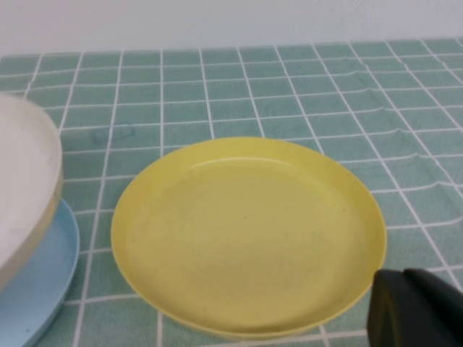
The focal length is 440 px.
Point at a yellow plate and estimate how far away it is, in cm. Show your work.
Location: (245, 232)
Opposite edges: (111, 238), (386, 238)
Apparent size = 386 - 111 = 275 px
Real size ≈ 18.6 cm
Depth = focal length * real size / apparent size = 440 * 18.6 / 275 = 29.8 cm
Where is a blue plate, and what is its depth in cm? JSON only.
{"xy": [36, 281], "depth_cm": 28.9}
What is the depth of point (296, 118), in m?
0.427
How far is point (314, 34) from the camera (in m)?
0.533
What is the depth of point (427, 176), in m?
0.374
